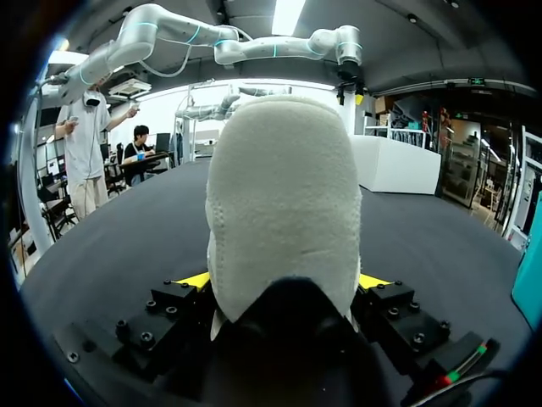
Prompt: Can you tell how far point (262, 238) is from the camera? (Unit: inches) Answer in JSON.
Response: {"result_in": 2.5}

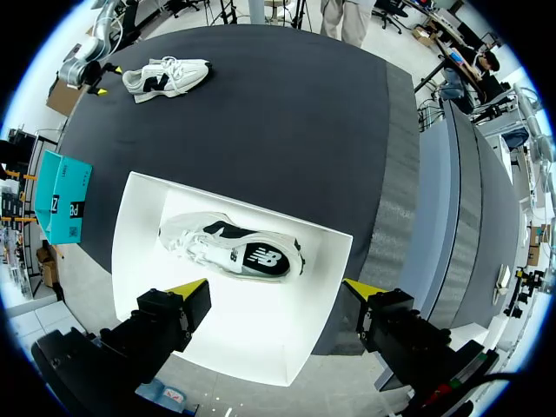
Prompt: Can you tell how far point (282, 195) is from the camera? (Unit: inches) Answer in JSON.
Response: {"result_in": 15.0}

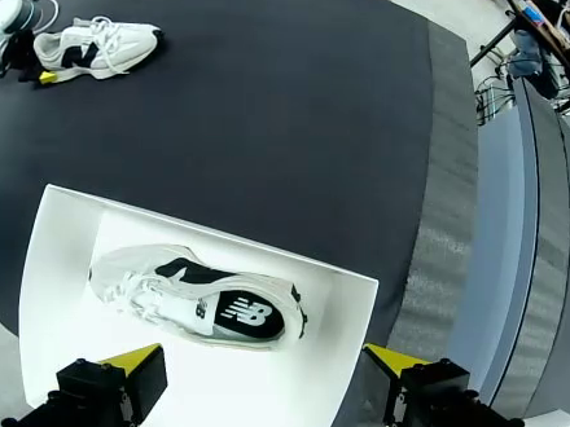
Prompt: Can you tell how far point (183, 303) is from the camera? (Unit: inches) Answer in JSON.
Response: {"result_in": 10.6}

